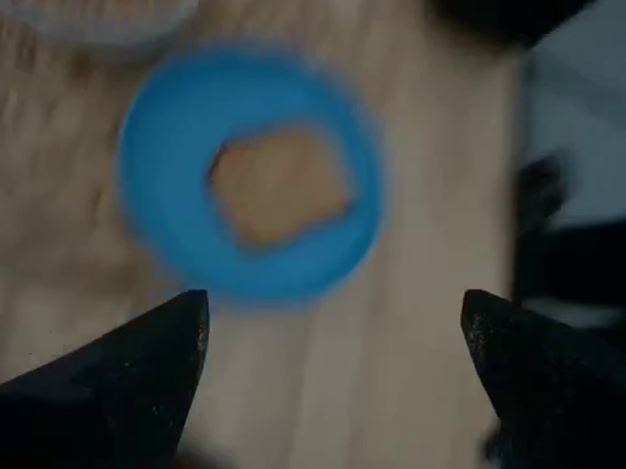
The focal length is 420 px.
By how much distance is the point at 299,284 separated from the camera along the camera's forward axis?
318 millimetres

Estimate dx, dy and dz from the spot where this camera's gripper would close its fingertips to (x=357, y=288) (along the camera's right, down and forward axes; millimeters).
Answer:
(32, 28, 266)

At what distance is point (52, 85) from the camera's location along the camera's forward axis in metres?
0.302

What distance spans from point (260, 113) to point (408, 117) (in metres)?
0.169

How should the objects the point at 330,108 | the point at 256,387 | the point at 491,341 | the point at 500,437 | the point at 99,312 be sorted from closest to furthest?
the point at 491,341, the point at 99,312, the point at 256,387, the point at 330,108, the point at 500,437

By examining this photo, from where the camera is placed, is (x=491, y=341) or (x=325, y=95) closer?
(x=491, y=341)

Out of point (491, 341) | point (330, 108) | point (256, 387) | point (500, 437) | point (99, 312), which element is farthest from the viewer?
point (500, 437)

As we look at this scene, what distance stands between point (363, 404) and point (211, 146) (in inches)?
9.69

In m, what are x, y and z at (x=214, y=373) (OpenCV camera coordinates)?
(-0.074, 0.104, 0.313)

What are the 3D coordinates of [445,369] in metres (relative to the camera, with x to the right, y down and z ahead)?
(0.124, 0.127, 0.396)

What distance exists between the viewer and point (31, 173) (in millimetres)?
283

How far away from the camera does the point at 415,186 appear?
1.387 feet

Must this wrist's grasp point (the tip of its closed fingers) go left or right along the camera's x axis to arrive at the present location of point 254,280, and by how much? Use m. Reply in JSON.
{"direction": "left", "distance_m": 0.051}

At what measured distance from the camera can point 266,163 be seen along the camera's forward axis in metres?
0.335

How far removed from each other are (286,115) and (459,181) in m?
0.204

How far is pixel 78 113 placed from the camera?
0.996 feet

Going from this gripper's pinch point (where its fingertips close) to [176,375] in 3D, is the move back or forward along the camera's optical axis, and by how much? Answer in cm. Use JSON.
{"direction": "back", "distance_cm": 2.6}

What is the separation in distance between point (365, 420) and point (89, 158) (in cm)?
30.0

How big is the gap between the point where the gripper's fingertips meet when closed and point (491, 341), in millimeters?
35

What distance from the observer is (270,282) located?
315 mm

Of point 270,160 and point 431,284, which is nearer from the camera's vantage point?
point 270,160

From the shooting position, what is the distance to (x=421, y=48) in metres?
0.465

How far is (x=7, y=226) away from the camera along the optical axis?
0.271 m

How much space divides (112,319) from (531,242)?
1.335 feet

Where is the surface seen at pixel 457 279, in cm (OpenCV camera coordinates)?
(14.3, 4.5, 42.2)

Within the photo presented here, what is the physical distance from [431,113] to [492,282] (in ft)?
0.616

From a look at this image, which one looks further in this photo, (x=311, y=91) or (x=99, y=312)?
(x=311, y=91)
